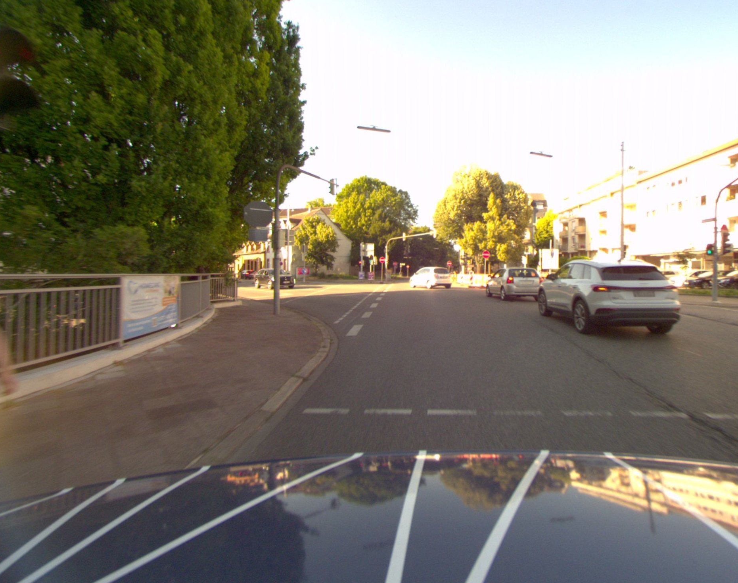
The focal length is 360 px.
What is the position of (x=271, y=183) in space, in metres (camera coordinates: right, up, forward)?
(-3.60, 4.15, 14.38)

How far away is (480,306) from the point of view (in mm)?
14756

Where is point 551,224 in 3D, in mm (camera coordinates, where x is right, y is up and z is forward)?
(37694, 13588, 68606)

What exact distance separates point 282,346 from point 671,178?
1771 inches

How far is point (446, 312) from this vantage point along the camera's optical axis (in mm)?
13100

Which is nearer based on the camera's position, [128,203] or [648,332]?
[648,332]

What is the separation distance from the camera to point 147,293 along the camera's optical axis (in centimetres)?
711

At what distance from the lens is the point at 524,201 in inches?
1961

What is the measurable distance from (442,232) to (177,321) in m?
51.3

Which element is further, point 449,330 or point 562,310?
point 449,330

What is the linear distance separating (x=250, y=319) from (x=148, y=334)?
5213 mm

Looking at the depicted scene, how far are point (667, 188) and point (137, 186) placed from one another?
153 feet

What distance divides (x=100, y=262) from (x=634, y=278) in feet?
32.9

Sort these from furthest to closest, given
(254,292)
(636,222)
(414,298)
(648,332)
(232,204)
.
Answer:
1. (636,222)
2. (254,292)
3. (414,298)
4. (232,204)
5. (648,332)

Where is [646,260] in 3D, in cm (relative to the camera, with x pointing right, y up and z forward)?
(3365, 364, 3900)

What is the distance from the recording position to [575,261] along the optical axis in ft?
162

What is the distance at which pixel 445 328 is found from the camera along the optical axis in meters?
9.88

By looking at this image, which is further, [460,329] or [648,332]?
[460,329]

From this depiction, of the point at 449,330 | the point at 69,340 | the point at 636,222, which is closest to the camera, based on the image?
the point at 69,340

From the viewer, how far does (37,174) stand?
28.8 feet

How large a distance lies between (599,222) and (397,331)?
173 feet

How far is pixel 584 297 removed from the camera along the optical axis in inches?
270

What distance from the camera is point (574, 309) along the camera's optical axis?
7.48 m
